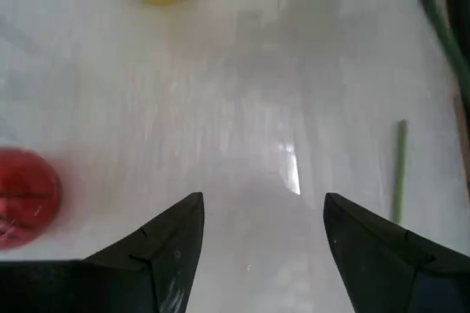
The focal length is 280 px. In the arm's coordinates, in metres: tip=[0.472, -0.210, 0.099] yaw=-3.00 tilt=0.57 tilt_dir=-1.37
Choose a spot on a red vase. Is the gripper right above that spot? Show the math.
Red vase: at (4, 199)
Where the gripper would land: (258, 211)
Offset right in the image: about -0.152 m
Offset up in the image: about 0.006 m
Image right, in the arm's axes = (cos(yaw), sin(yaw)) = (cos(-3.00), sin(-3.00)) = (-0.990, -0.141)
Image up, in the arm's axes = (-sin(yaw), cos(yaw)) = (0.141, -0.990)
Move = offset right * image right + offset up * image up = -0.152 * (-0.990, -0.141) + 0.006 * (0.141, -0.990) = (0.151, 0.015) m
New position = tip + move = (0.472, -0.210) + (0.151, 0.015) = (0.623, -0.195) m
Distance to move = sqrt(0.151^2 + 0.015^2) = 0.152 m
Lined up (within 0.02 m)? 0.152 >= 0.02, so no
